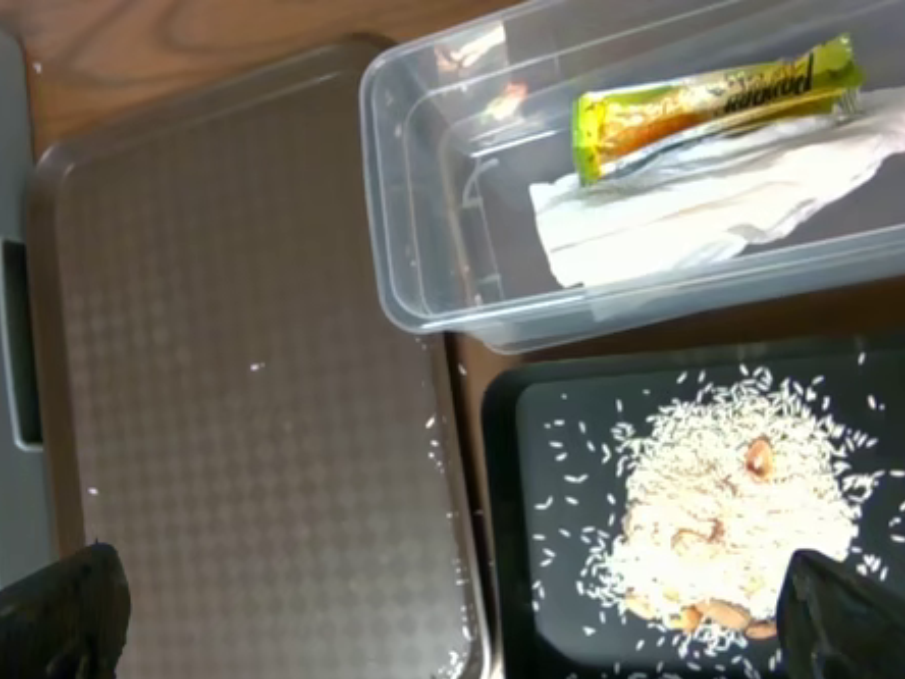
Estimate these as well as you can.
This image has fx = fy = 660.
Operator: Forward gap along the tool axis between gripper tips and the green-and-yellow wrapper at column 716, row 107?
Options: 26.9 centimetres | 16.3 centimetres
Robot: 26.9 centimetres
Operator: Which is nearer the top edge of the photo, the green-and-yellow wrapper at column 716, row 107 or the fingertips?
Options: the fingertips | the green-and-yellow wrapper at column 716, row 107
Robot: the green-and-yellow wrapper at column 716, row 107
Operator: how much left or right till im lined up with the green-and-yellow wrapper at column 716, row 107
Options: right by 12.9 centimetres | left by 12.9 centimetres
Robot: right by 12.9 centimetres
